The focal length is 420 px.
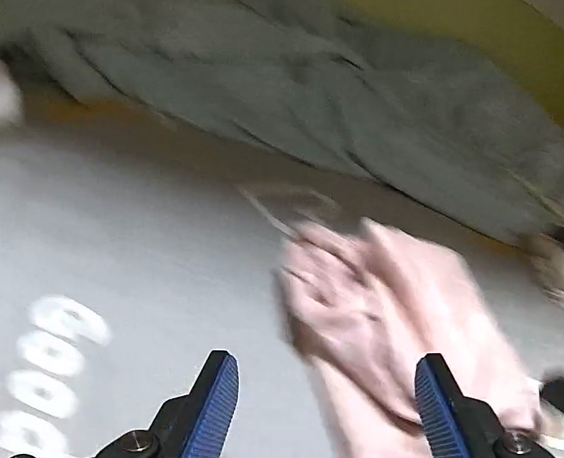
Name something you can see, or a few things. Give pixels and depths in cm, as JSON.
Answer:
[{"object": "rumpled grey-green blanket", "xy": [292, 71], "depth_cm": 62.6}, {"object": "pink garment", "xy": [394, 316], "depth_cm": 23.7}, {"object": "grey bed sheet", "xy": [53, 221], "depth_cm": 26.7}]

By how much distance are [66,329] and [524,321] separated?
422mm

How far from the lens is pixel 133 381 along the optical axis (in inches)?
7.34

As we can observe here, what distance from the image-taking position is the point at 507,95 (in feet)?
2.78

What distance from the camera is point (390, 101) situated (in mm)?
638

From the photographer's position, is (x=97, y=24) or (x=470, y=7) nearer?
(x=97, y=24)

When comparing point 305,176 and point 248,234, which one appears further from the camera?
point 305,176

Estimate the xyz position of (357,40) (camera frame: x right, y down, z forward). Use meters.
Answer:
(0.168, -0.449, 0.913)

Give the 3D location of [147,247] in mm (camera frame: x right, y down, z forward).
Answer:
(-95, 12, 286)

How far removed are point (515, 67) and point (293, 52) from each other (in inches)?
34.24

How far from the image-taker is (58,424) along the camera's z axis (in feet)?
0.49

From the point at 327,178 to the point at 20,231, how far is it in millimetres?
413

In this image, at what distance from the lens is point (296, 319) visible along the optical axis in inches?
10.45

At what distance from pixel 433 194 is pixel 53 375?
1.822ft

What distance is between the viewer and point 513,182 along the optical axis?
2.129 ft

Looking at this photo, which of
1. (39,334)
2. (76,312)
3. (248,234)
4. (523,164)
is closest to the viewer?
(39,334)

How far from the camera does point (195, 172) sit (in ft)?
1.43

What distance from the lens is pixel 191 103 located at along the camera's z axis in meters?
0.57
